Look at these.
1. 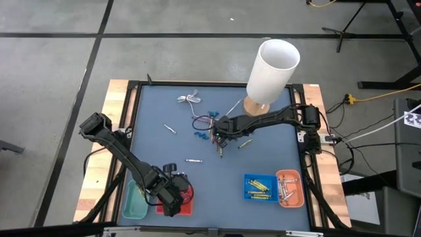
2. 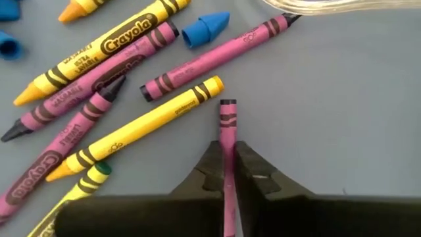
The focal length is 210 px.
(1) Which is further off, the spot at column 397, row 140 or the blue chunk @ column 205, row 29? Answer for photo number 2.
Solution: The spot at column 397, row 140 is the more distant one.
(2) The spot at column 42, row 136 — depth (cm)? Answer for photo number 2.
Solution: Estimated at 9.8 cm.
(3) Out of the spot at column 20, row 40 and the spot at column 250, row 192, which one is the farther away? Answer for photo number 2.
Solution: The spot at column 20, row 40 is farther.
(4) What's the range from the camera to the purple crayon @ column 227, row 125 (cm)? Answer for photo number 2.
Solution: Looks like 10.4 cm.
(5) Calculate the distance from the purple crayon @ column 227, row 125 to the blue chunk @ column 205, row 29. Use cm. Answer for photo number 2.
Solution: That's roughly 4.6 cm.
